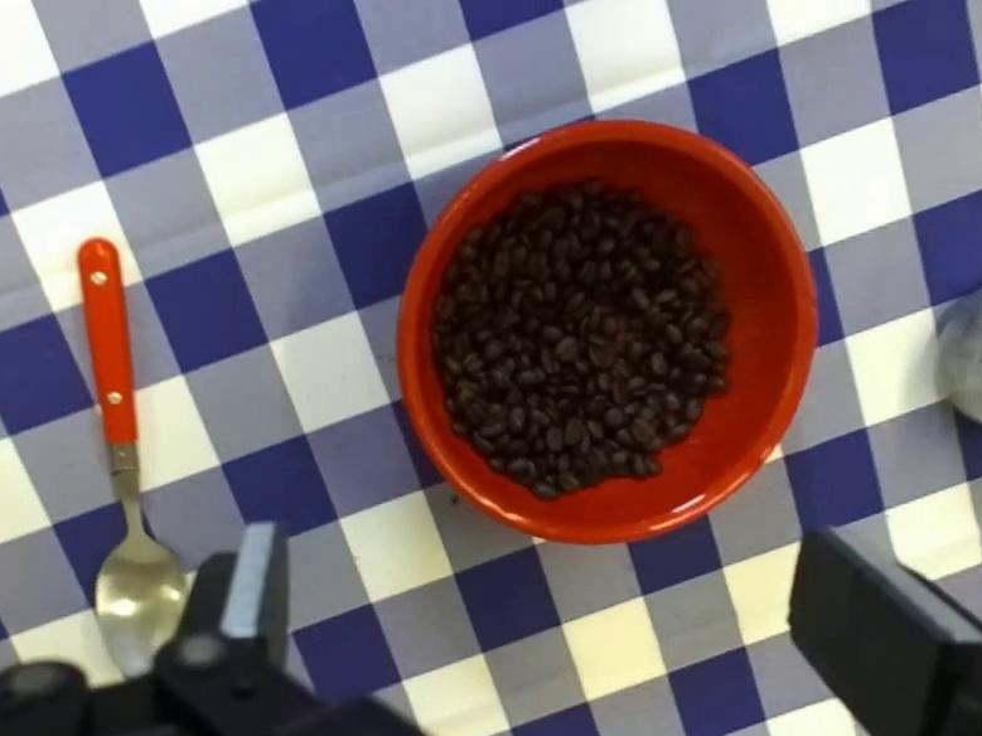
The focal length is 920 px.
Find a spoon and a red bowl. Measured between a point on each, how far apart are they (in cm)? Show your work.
Spoon: at (122, 436), depth ≈ 40.4 cm
Red bowl: at (772, 303), depth ≈ 36.9 cm
Gap across the image ≈ 27.3 cm
Depth gap = 40.4 − 36.9 = 3.5 cm
Distance = √(gap across the image² + depth gap²) = √(27.3² + 3.5²) = 27.5 cm
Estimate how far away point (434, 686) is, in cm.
44.8
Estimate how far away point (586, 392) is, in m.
0.399
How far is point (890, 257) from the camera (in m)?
0.411
